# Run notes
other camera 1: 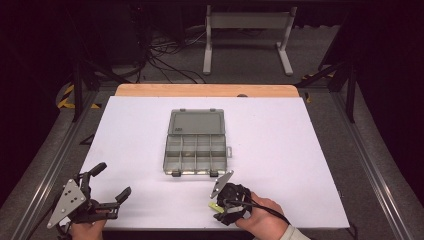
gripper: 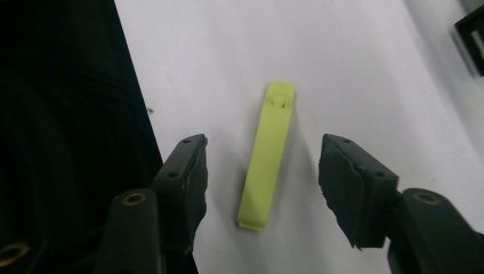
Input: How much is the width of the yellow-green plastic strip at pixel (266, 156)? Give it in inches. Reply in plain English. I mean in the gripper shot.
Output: The yellow-green plastic strip at pixel (266, 156) is roughly 0.5 in across.
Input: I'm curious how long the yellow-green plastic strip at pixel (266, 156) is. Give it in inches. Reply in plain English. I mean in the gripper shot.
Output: The estimate for the length of the yellow-green plastic strip at pixel (266, 156) is 2.7 in.
